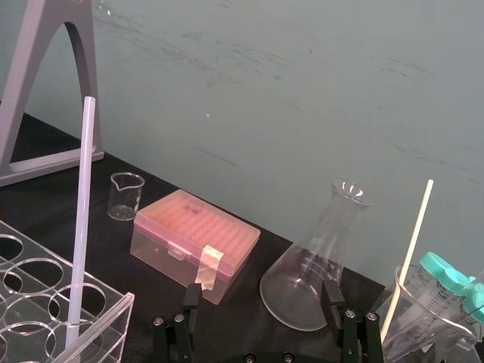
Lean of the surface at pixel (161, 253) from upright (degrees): 4
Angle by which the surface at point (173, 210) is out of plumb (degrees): 87
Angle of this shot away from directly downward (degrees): 64
